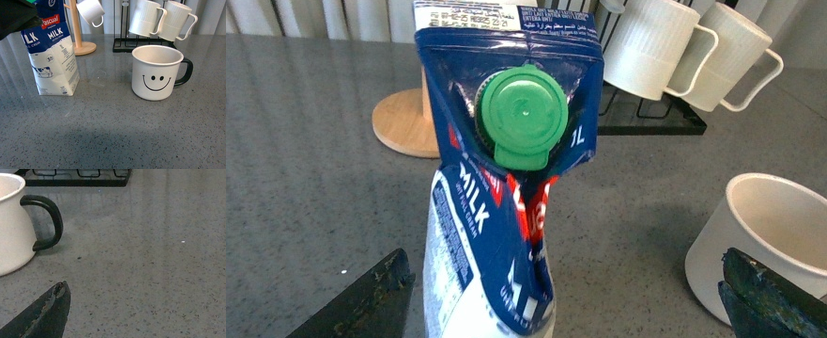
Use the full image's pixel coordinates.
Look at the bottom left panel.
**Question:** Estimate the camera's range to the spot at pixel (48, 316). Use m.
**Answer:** ~0.088 meters.

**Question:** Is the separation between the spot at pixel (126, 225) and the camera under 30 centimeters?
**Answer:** Nope.

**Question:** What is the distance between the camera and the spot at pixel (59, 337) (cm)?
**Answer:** ~9.6 centimeters.

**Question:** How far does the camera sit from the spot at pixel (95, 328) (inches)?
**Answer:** ~9.6 inches.

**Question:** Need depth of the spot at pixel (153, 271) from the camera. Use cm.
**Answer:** ~29.4 centimeters.

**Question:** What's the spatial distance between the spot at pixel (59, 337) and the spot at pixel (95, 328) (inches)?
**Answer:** ~6.0 inches.

